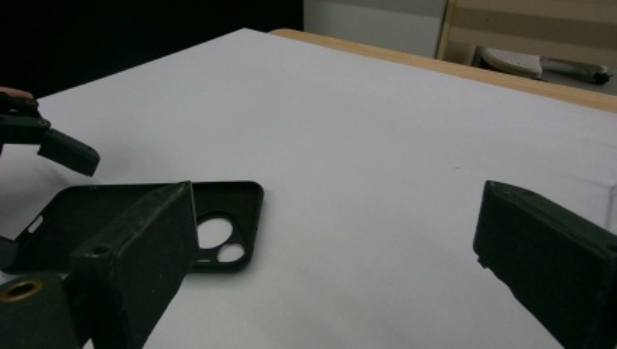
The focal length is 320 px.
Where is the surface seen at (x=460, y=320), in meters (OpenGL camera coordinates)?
(0.082, -0.078, -0.168)

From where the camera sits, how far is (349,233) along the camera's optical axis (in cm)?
21.6

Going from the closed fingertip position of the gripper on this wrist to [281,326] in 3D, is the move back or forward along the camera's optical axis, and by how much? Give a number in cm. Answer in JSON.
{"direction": "forward", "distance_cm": 5.8}

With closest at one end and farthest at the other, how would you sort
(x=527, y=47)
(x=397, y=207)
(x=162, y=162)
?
1. (x=397, y=207)
2. (x=162, y=162)
3. (x=527, y=47)

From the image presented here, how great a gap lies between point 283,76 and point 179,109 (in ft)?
0.46

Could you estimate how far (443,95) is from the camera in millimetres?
360

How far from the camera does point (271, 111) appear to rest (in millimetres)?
350

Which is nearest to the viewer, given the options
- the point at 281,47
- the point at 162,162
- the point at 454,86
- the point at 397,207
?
the point at 397,207

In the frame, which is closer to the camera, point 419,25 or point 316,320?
point 316,320

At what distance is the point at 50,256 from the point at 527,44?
4.919 ft

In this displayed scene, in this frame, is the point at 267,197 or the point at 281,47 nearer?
the point at 267,197

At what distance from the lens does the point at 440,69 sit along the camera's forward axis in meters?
0.46

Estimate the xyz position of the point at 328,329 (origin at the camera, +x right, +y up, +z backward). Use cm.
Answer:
(1.1, -8.2, -16.8)

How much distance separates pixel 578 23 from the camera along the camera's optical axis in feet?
3.48

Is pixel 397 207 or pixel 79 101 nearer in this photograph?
pixel 397 207

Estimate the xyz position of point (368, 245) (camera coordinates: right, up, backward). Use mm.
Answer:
(41, -46, -209)

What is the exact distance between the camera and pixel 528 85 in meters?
0.41

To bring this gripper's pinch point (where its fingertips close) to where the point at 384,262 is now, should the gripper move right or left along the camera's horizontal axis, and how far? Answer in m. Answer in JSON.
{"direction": "right", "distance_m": 0.040}

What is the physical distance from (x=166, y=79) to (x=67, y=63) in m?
0.79

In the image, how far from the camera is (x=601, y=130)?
0.966ft

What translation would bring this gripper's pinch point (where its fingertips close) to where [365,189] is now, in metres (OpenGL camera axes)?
(0.037, -0.003, -0.136)

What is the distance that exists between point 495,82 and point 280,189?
35.3 centimetres

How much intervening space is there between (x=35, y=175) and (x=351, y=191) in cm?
27.9

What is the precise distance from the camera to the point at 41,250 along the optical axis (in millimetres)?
214

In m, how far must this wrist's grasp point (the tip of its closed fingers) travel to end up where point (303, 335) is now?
0.09

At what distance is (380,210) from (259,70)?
0.29 m

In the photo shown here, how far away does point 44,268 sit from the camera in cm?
20.3
